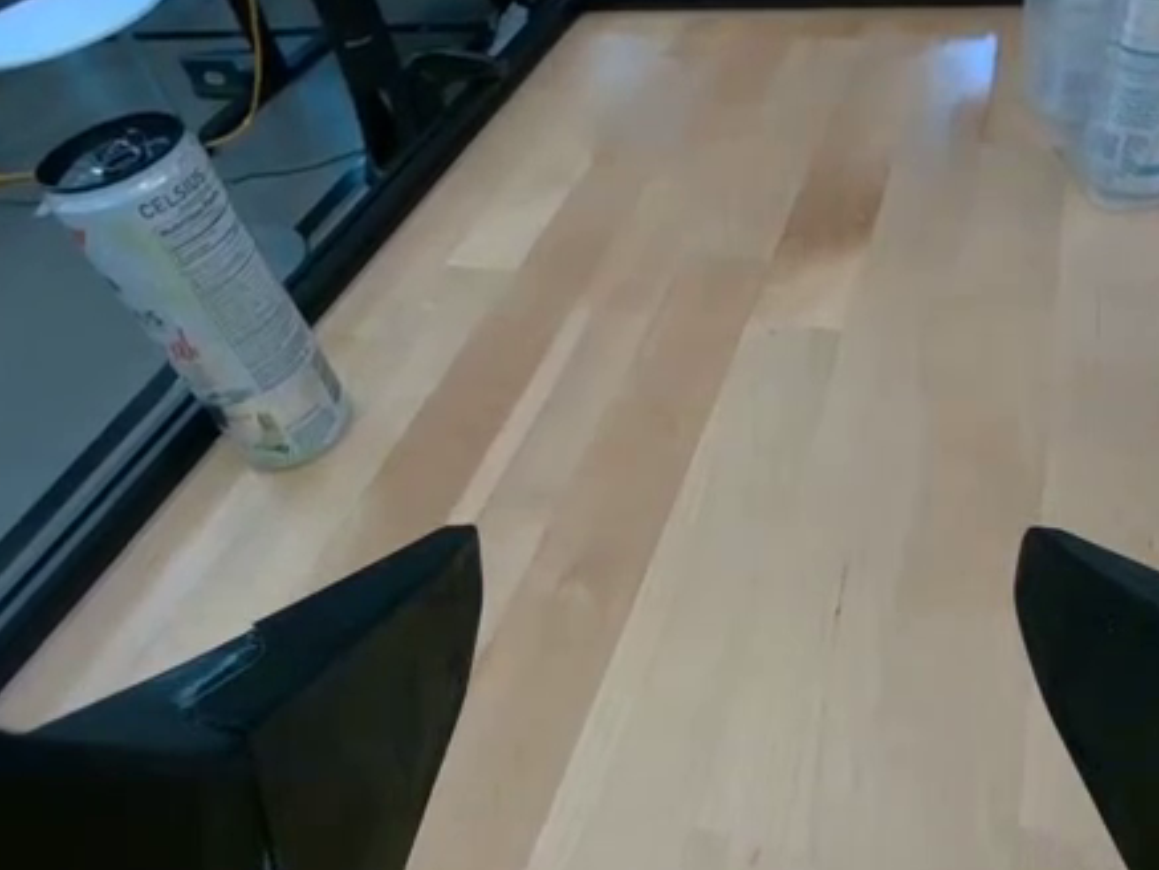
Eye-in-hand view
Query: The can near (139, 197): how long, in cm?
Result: 16.1
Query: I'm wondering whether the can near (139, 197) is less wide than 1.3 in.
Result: Nope.
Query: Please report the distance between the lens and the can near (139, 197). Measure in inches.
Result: 11.9
